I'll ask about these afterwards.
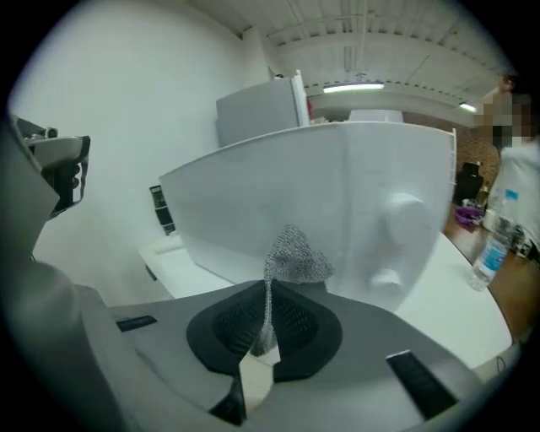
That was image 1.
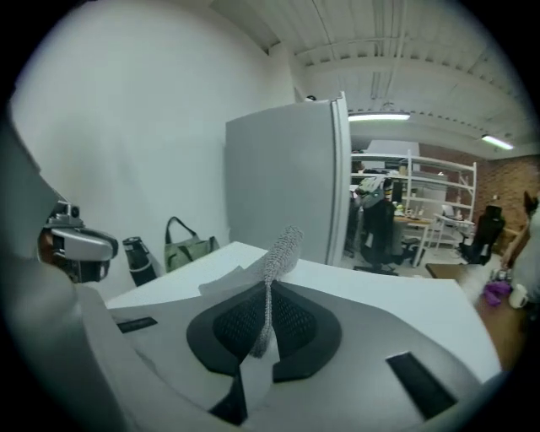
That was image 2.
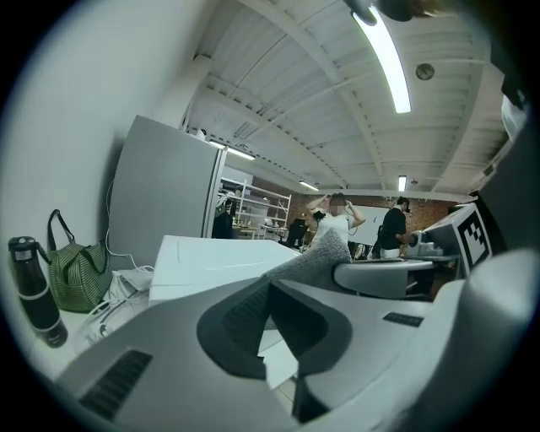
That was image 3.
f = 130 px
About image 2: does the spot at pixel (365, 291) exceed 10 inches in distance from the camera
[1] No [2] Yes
1
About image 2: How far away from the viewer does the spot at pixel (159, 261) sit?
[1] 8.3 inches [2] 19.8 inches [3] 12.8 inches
2
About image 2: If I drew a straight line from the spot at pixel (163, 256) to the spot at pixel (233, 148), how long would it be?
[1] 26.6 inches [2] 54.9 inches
1
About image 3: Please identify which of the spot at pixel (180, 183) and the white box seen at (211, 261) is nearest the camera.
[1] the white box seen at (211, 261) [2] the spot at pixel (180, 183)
1
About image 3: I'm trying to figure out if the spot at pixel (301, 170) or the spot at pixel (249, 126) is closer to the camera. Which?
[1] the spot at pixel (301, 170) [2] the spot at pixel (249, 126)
2
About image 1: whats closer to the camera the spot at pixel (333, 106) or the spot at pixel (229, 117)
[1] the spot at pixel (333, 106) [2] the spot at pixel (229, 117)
2
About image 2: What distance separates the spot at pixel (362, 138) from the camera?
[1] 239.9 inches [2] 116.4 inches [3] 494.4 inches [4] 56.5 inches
2
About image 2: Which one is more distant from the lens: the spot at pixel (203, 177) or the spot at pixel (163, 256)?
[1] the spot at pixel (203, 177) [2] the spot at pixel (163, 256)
1
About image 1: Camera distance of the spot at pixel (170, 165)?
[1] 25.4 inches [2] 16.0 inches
1
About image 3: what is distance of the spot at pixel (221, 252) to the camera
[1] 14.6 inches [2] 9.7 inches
1
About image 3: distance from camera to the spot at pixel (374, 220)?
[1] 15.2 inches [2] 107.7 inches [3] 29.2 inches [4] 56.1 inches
2
